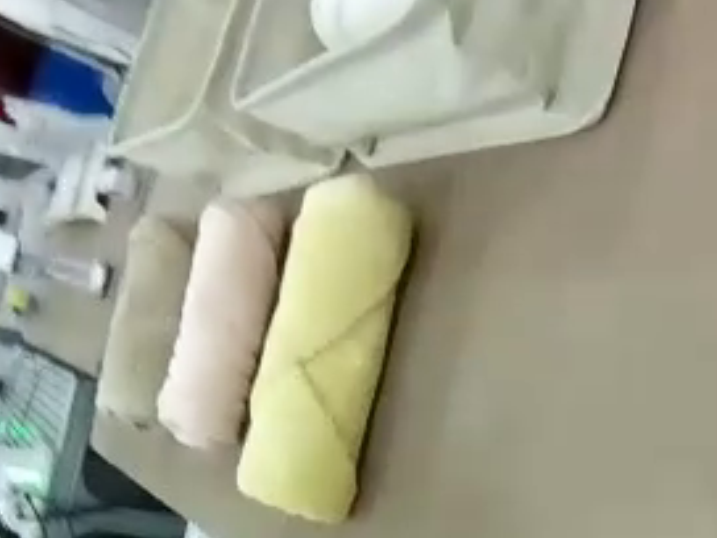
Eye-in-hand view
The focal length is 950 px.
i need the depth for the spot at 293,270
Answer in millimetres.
639 mm.
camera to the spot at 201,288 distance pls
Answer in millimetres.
801 mm.
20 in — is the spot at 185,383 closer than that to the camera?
Nope.
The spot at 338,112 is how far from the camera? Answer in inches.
24.1 in.
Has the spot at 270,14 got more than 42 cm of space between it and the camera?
Yep.
